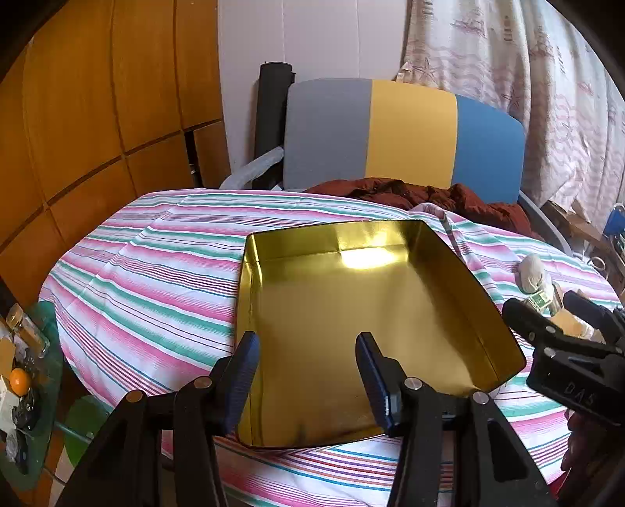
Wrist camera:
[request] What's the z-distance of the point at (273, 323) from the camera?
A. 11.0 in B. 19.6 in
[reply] A.
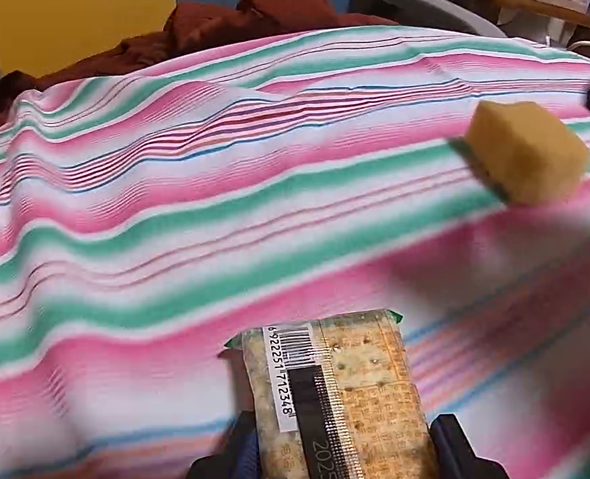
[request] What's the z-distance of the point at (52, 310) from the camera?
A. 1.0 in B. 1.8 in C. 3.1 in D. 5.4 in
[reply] D.
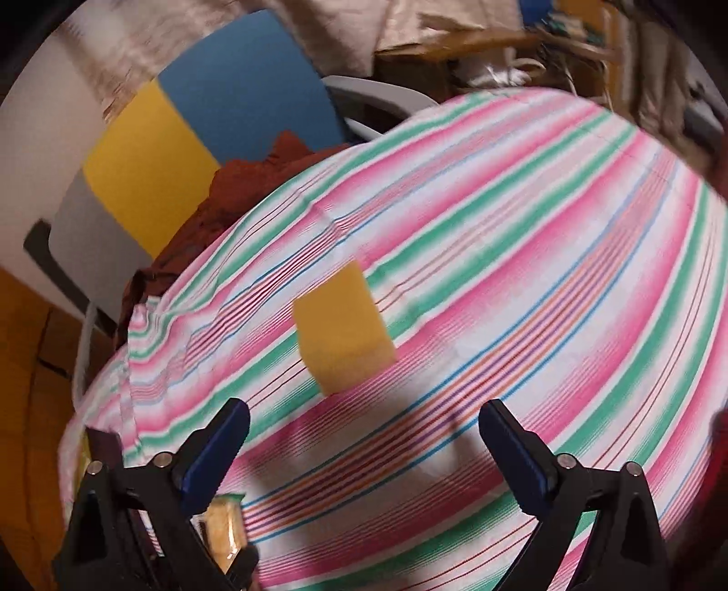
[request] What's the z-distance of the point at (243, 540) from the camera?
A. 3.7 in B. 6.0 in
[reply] B.
